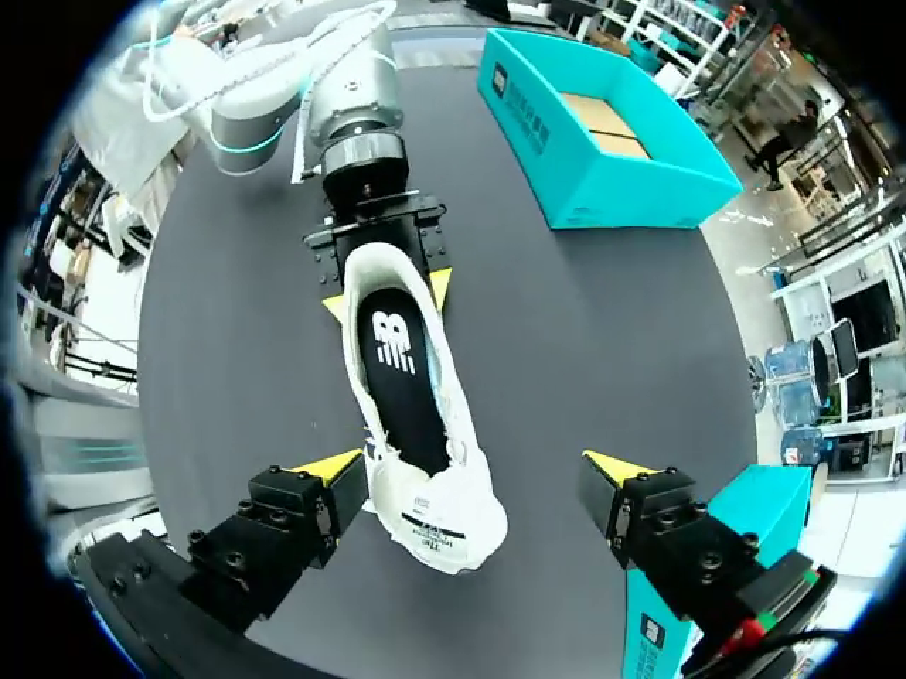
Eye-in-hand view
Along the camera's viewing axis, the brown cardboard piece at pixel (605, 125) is 408 mm out.
